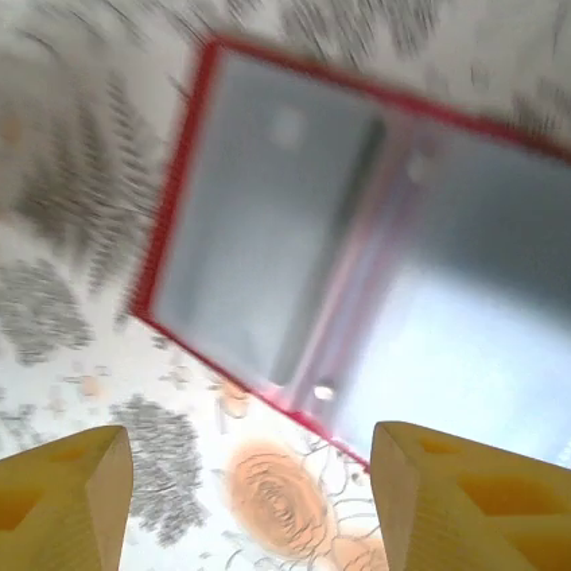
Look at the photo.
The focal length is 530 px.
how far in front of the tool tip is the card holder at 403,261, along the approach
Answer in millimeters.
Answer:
Looks like 61 mm.
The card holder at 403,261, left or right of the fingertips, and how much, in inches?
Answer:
1.7 in right to line up with the card holder at 403,261.
